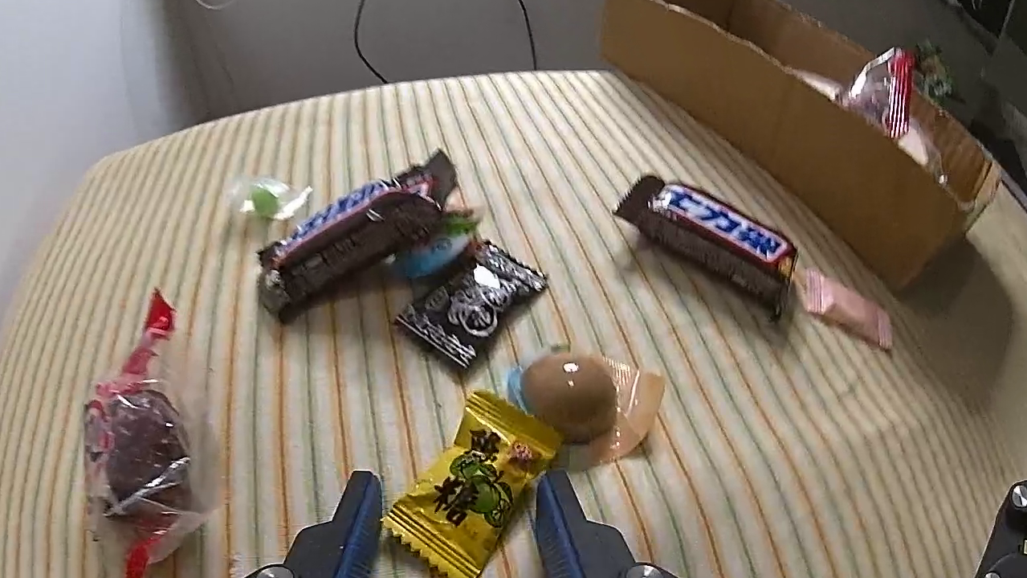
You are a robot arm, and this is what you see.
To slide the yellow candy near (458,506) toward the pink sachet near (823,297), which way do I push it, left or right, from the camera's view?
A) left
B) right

B

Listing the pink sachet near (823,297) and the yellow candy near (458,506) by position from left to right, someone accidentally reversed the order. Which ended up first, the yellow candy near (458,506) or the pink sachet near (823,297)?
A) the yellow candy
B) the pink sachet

B

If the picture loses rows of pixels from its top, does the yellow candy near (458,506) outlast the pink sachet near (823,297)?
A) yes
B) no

A

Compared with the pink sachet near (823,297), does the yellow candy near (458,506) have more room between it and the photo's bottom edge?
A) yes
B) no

B

